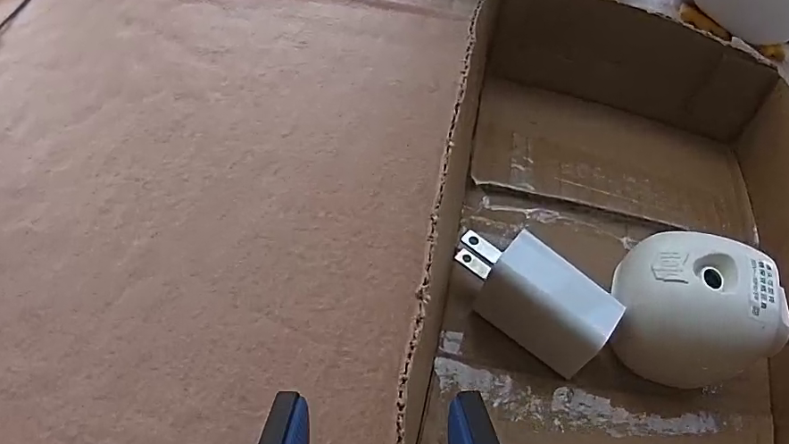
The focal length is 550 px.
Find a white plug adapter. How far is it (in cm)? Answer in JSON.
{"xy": [535, 297], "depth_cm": 17.3}
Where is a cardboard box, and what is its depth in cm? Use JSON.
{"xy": [604, 124], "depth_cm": 26.1}
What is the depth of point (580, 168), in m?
0.242
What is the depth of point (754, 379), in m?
0.195
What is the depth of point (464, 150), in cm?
21.2
